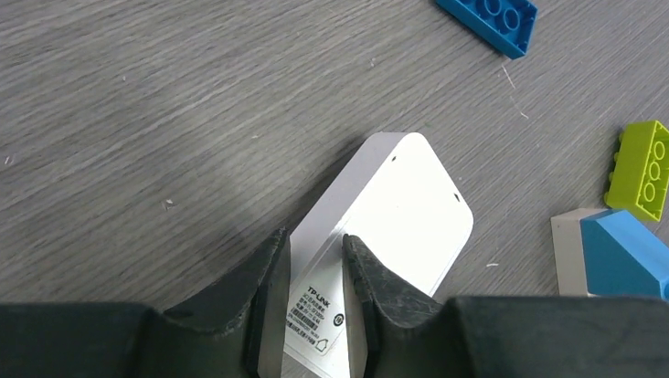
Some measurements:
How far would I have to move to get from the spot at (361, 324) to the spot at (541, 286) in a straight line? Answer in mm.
214
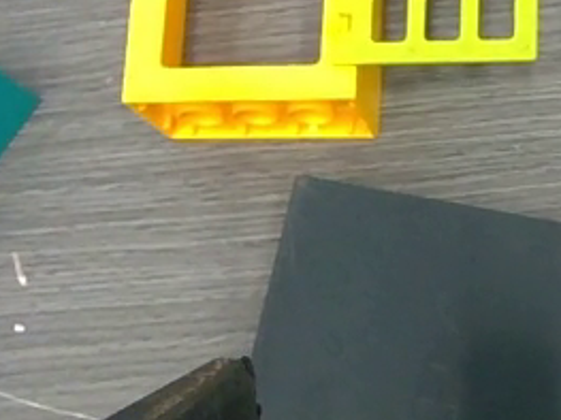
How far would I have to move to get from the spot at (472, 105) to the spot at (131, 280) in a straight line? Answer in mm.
112
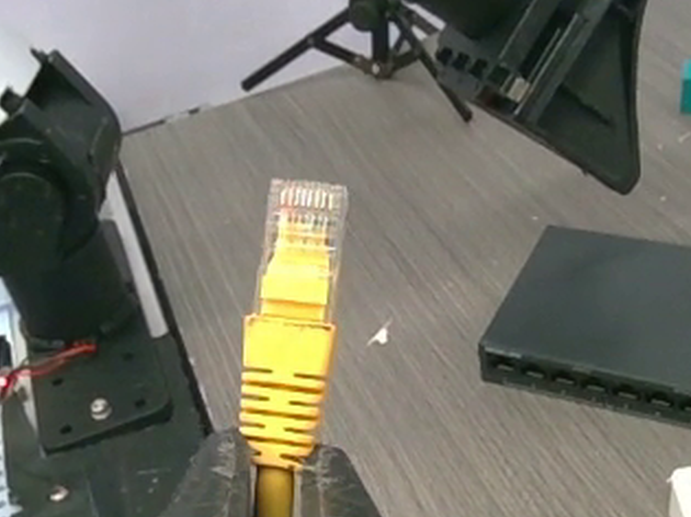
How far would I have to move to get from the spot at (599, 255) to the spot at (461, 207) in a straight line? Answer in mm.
118
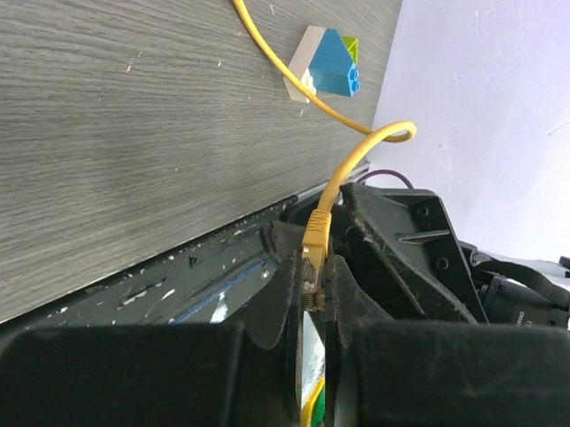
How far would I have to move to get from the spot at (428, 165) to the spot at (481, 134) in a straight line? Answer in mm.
107
